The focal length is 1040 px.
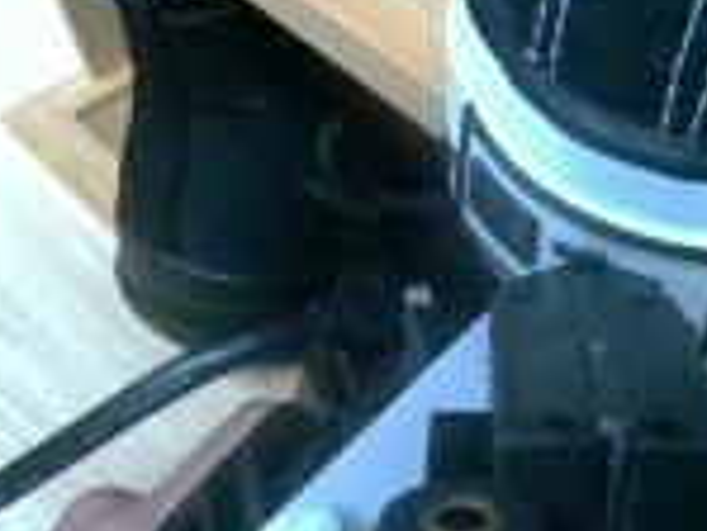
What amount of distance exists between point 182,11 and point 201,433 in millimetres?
136

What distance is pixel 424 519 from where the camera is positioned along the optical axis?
0.240 ft

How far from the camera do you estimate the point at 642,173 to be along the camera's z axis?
116mm

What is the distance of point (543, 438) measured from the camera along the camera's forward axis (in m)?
0.079

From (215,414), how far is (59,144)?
0.134 meters

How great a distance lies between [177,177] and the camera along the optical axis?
0.961ft

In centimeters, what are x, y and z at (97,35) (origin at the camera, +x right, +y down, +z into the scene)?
(-9.6, -8.7, 41.1)

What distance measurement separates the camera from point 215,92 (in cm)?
27.5

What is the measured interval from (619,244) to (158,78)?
19.1cm

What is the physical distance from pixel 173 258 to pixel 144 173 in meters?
0.027

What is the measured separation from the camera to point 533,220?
11.2 centimetres

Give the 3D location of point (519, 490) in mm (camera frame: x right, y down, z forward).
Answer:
(13, 18, 79)

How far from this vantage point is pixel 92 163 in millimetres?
397

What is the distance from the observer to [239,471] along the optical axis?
20.2 cm

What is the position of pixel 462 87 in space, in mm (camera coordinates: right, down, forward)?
(14, -23, 132)

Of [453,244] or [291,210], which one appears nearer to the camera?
[453,244]

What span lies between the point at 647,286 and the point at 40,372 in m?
0.283

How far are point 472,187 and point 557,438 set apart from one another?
0.211ft

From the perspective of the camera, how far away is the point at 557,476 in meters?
0.079
